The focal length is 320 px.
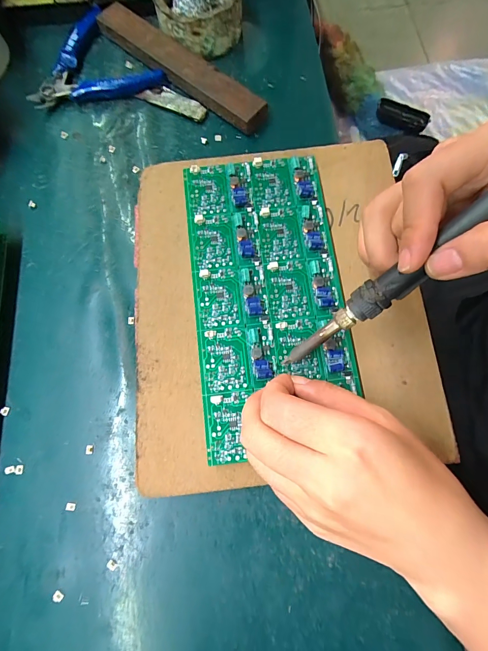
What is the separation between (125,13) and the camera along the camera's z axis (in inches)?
12.98

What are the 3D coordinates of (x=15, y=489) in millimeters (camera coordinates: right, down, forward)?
(-162, 116, 224)

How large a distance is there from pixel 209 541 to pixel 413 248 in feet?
0.73

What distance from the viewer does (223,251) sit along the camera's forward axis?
239 millimetres

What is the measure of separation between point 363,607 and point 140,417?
0.19 meters

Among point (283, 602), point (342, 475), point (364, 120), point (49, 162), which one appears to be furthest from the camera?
point (364, 120)

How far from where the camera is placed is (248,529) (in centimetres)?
21.4

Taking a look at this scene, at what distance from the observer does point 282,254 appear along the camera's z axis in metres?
0.24

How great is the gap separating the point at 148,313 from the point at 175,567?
6.95 inches

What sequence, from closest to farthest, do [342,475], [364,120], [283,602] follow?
[342,475], [283,602], [364,120]

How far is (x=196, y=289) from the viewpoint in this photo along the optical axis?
0.766 feet

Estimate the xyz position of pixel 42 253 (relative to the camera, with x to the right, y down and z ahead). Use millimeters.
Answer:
(-172, -61, 275)

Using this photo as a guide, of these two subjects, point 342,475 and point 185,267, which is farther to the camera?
point 185,267

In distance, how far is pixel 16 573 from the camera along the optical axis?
0.21 meters

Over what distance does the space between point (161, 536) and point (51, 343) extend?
16.6 centimetres

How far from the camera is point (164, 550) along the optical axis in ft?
0.69

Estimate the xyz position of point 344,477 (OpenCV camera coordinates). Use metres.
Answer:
(0.044, 0.066, 0.136)

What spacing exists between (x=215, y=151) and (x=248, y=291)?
16.4cm

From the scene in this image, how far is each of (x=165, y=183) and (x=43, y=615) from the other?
32.1cm

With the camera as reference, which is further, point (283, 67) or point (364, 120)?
point (364, 120)

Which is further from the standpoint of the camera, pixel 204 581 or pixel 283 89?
pixel 283 89

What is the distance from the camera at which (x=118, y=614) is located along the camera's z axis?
0.20m

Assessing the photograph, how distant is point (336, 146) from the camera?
0.891 ft
